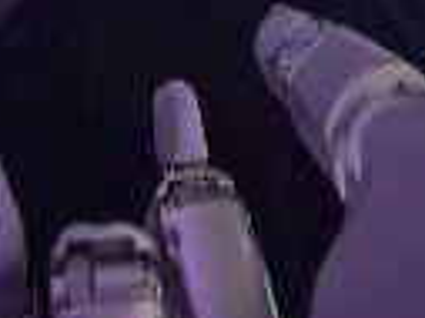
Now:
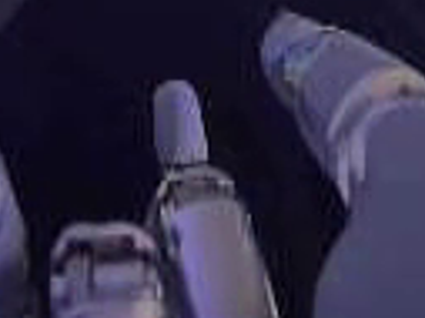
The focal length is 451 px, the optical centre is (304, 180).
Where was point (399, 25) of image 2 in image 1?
[387, 30]
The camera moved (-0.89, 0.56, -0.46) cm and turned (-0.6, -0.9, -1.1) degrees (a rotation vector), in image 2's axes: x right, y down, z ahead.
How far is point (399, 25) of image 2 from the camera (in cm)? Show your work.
Match in image 1: (387, 30)
Lens distortion: too large to triangulate
Depth ≈ 98.6 cm
